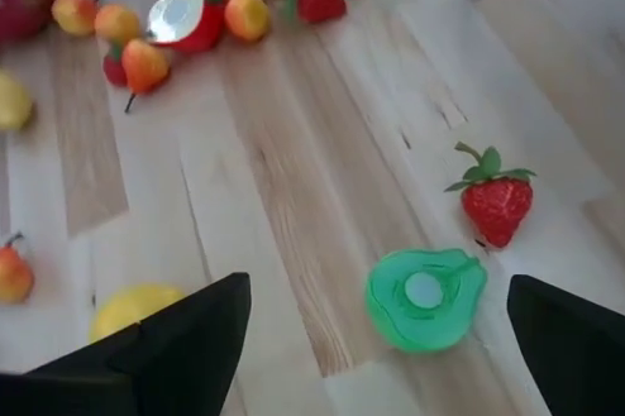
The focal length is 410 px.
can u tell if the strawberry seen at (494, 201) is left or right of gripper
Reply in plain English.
That's right.
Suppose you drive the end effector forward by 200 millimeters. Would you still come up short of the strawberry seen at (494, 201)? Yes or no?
No.
